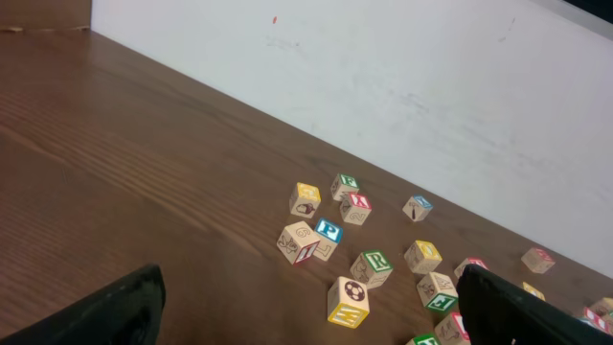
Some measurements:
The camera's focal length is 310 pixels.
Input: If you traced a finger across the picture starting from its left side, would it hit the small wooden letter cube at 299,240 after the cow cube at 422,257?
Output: no
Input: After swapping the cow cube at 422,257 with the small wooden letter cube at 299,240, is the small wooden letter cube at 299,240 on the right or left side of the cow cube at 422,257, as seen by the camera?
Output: right
